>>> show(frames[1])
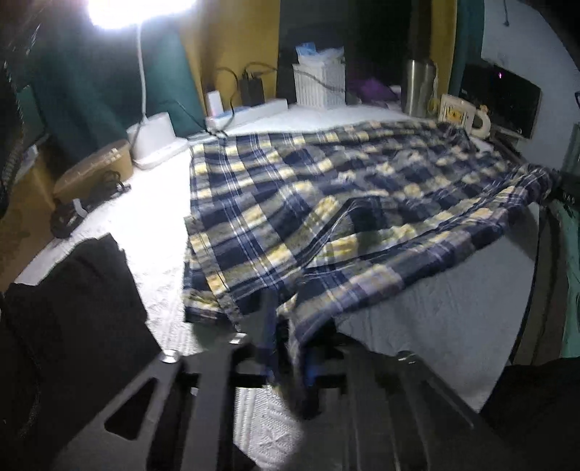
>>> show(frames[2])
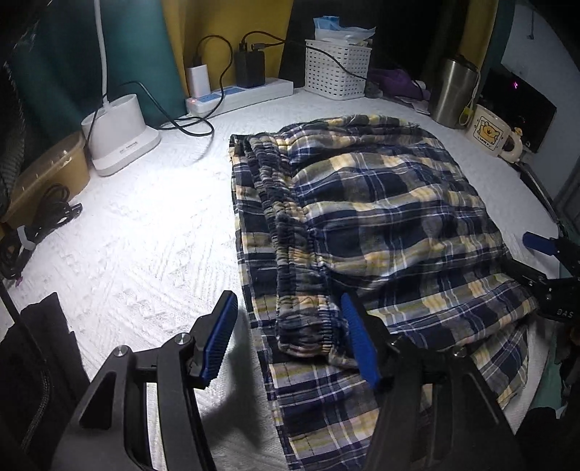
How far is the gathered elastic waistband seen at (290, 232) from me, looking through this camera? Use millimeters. About 115 mm from the camera.
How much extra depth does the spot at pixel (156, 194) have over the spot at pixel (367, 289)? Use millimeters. Roughly 66 mm.
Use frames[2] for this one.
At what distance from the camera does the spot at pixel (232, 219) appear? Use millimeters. Roughly 166 mm from the viewpoint.
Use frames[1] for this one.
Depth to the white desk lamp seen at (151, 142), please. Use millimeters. 316 mm, roughly.
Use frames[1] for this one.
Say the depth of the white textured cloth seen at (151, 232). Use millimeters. 197 mm.
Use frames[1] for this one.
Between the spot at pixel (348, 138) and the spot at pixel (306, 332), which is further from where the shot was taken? My answer is the spot at pixel (348, 138).
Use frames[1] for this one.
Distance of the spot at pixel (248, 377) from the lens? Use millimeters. Maybe 63 mm.
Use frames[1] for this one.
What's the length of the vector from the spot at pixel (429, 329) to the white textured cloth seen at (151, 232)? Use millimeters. My estimate is 254 mm.
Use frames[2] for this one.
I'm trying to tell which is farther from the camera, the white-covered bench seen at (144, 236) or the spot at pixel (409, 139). Probably the spot at pixel (409, 139).
